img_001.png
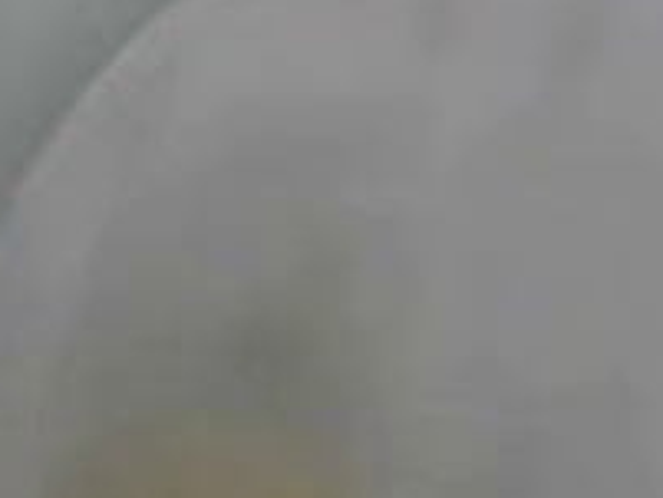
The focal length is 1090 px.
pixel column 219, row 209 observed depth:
0.257 m.
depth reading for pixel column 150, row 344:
0.253 m.
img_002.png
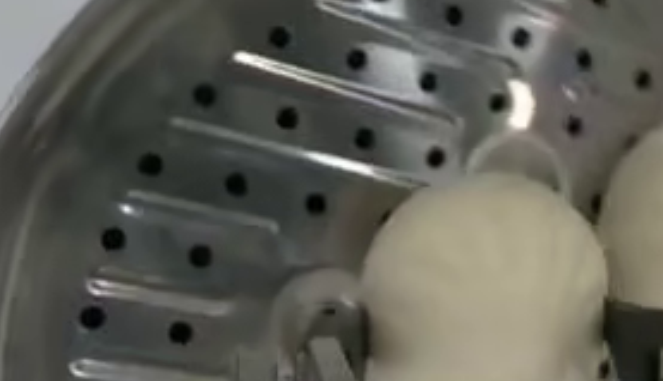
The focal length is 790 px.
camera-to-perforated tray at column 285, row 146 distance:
0.249 m.
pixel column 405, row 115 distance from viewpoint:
0.256 m.
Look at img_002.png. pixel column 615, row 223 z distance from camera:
0.261 m.
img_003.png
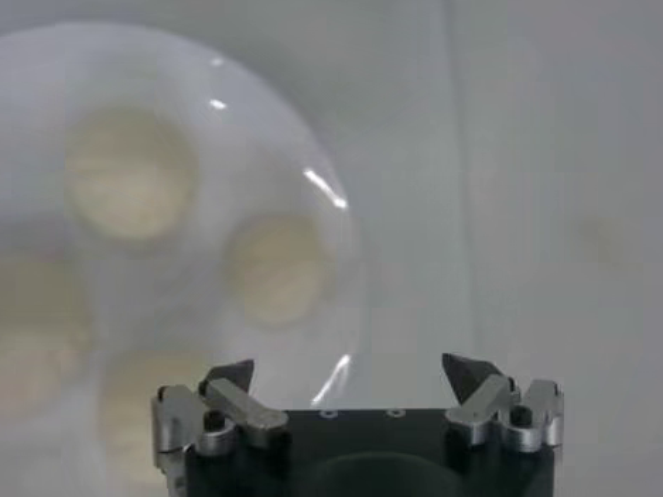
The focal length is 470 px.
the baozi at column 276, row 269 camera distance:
0.358 m.
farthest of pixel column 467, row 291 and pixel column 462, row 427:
Pixel column 467, row 291.
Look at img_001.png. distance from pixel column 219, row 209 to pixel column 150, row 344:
0.035 m.
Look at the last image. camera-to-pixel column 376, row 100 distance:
0.459 m.
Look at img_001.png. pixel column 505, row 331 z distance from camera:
0.279 m.
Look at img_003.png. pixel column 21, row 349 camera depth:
0.250 m.
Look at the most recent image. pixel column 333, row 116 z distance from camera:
0.421 m.
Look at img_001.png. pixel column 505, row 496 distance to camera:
0.279 m.
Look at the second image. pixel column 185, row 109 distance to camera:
0.241 m.
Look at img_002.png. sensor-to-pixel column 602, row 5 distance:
0.265 m.
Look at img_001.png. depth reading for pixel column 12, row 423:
0.241 m.
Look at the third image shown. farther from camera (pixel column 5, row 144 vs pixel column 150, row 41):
Pixel column 150, row 41.
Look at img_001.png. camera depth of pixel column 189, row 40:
0.247 m.
